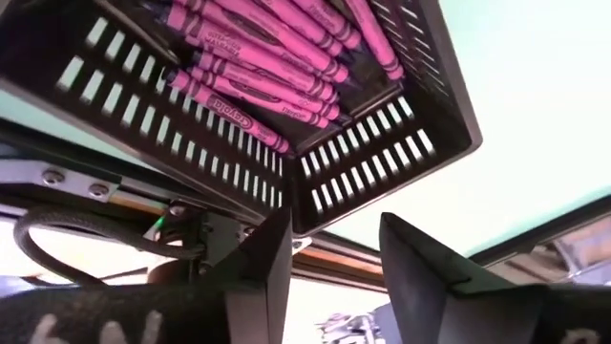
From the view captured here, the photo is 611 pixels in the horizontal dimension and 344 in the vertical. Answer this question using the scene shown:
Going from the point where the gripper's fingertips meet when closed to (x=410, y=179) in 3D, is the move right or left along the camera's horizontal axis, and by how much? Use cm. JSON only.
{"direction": "right", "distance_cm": 4.2}

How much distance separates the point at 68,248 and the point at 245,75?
0.18m

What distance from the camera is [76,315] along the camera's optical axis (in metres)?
0.04

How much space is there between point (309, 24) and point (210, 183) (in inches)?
3.13

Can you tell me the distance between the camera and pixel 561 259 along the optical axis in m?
0.38

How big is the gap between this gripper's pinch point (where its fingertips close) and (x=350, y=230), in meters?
0.17

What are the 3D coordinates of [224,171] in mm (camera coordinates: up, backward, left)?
(1, -146, 38)

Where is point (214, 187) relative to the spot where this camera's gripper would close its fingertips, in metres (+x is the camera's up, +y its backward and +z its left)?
(0.013, -0.028, 0.051)

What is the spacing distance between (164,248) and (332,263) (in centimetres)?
17.0

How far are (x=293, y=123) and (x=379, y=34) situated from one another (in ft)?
0.21

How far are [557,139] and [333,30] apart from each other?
0.22m

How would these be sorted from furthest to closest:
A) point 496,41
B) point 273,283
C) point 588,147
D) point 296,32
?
point 588,147 → point 496,41 → point 296,32 → point 273,283

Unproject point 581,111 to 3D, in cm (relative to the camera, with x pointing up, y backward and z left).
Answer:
(4.5, -22.1, -19.8)

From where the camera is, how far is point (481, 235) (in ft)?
1.19

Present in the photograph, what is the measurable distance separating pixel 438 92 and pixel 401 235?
0.253 feet

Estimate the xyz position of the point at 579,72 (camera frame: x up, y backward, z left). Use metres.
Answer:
(0.063, -0.192, -0.170)

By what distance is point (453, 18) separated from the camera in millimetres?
149

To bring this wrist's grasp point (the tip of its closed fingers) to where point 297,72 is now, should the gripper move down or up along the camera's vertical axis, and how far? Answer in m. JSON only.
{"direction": "up", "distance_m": 0.064}

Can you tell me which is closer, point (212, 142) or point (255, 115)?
point (212, 142)

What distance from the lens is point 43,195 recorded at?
171 mm

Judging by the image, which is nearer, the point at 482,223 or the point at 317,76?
the point at 317,76

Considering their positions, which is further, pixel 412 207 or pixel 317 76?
pixel 412 207

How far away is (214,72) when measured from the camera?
0.453 ft

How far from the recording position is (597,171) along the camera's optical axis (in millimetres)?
296

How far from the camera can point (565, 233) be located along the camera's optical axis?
35.2 cm

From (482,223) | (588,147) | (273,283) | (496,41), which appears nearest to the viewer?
(273,283)

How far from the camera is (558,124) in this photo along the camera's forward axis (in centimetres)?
22.8
